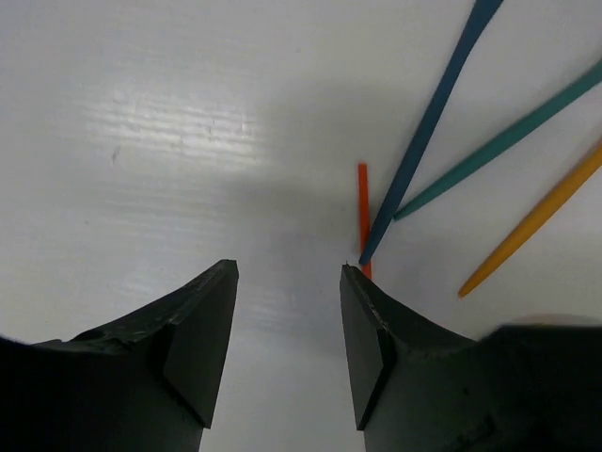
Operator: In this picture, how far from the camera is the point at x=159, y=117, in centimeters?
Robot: 18.5 cm
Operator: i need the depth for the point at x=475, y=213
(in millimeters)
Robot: 201 mm
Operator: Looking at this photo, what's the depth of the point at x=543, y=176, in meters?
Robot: 0.197 m
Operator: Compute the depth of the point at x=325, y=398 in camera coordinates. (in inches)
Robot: 8.9 in
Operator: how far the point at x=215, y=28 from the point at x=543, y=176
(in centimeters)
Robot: 18.5 cm
